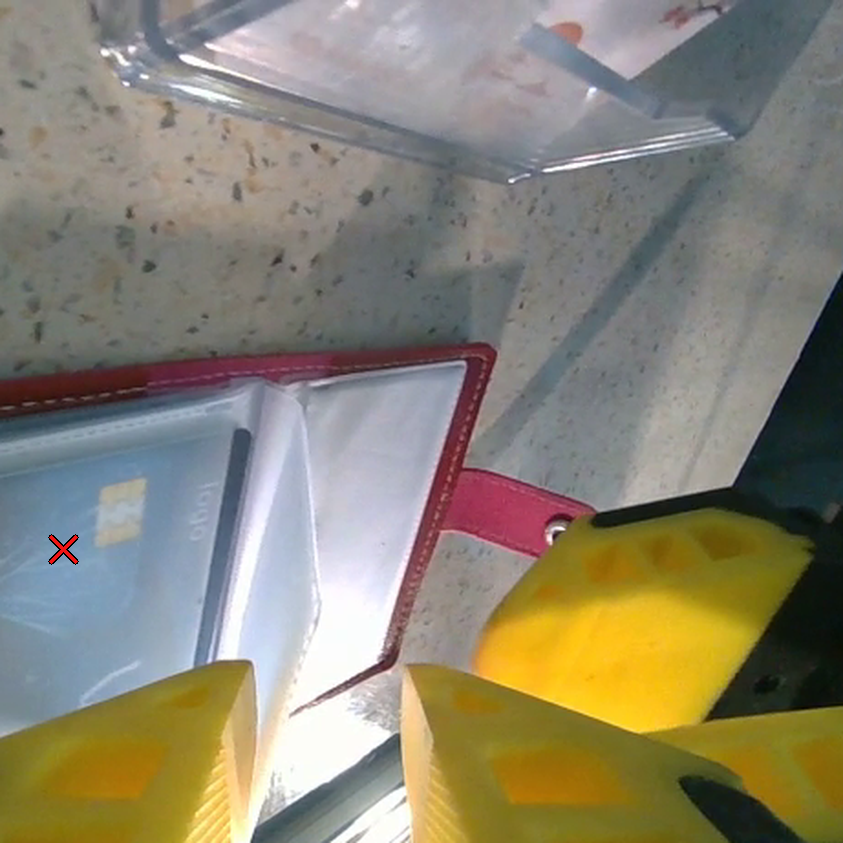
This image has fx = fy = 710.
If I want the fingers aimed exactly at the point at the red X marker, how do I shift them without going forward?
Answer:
left 1.5 in, up 0.5 in
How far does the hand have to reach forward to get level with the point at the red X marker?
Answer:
~0.6 in
